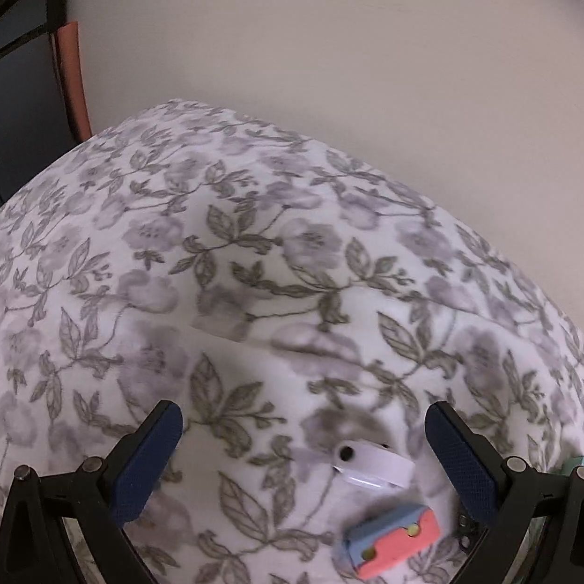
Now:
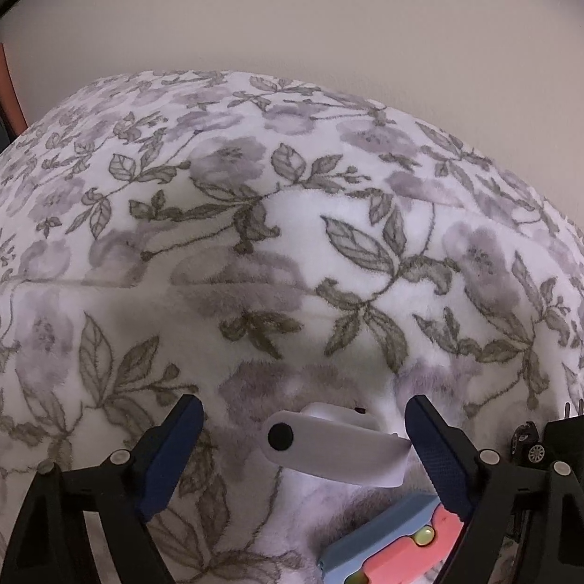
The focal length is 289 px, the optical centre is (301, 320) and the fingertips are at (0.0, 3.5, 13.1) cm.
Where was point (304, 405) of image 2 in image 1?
[355, 439]
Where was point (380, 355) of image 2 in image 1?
[402, 415]
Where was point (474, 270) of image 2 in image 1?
[474, 363]
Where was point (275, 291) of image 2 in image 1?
[344, 365]
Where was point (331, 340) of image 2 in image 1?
[375, 402]
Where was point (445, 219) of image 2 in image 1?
[460, 323]
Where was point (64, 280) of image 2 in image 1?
[173, 317]
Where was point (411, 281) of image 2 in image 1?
[429, 368]
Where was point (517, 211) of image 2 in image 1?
[519, 313]
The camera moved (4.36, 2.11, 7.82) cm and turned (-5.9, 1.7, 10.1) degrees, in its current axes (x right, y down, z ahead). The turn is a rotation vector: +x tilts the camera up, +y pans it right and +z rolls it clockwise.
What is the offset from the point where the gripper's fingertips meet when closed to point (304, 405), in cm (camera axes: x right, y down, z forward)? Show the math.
Match in image 1: (355, 439)
Lens distortion: too large to triangulate
Estimated depth ≈ 13.0 cm
Right of the camera = (x − centre x) × depth ÷ focal length = (304 − 301) × 13.0 ÷ 289 = 0.1 cm
Down from the camera = (y − centre y) × depth ÷ focal length = (405 − 320) × 13.0 ÷ 289 = 3.8 cm
From the fingertips = (right, down, depth) − fingertips = (0.1, 3.8, 13.0) − (0.0, 3.5, 13.1) = (0.1, 0.3, -0.1) cm
Between the fingers? yes
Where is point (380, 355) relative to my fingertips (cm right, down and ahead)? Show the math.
Match in image 1: (402, 415)
Lens distortion: too large to triangulate
Estimated depth ≈ 14.0 cm
Right of the camera = (x − centre x) × depth ÷ focal length = (380 − 301) × 14.0 ÷ 289 = 3.8 cm
Down from the camera = (y − centre y) × depth ÷ focal length = (355 − 320) × 14.0 ÷ 289 = 1.7 cm
From the fingertips = (right, down, depth) − fingertips = (3.8, 1.7, 14.0) − (0.0, 3.5, 13.1) = (3.8, -1.8, 0.9) cm
Between the fingers? maybe
